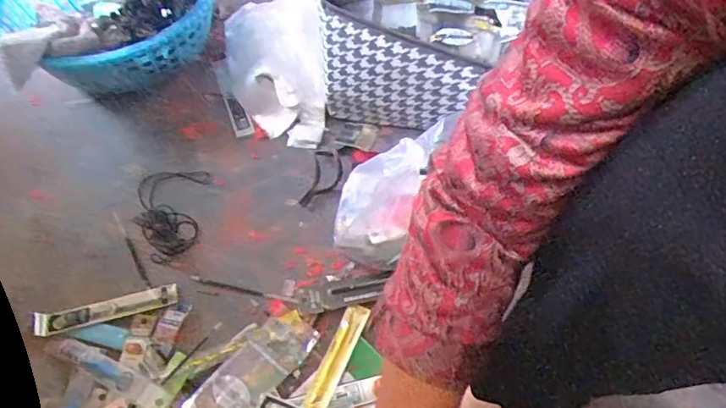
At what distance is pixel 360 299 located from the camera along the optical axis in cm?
59.8

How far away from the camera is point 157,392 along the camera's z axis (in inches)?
21.32

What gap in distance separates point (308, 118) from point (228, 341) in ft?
1.048

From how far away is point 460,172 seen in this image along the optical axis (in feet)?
0.941

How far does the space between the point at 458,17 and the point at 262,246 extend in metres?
0.400

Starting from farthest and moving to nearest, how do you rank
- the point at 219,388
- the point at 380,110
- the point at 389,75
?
the point at 380,110, the point at 389,75, the point at 219,388

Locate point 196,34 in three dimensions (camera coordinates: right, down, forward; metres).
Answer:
(-0.237, -0.241, 0.766)

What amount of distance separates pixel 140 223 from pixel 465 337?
496 mm

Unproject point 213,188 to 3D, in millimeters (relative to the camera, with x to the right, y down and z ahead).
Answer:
(-195, -20, 704)

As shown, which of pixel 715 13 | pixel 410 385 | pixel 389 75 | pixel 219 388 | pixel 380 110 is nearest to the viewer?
pixel 715 13

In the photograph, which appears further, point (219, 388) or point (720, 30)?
point (219, 388)

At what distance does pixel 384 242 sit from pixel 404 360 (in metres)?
0.273

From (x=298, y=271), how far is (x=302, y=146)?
0.185 meters

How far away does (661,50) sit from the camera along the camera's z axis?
0.175m

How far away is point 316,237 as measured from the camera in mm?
655

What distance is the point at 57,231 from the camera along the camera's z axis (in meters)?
0.672

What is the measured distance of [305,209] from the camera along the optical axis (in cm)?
67.4

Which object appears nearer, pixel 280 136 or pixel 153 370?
pixel 153 370

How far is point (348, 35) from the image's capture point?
2.010 feet

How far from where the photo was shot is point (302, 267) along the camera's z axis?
2.087 ft

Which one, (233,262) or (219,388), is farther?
(233,262)

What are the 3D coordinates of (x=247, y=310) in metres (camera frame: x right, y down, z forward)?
(-0.130, 0.119, 0.604)

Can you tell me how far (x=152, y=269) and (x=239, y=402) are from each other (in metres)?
0.204
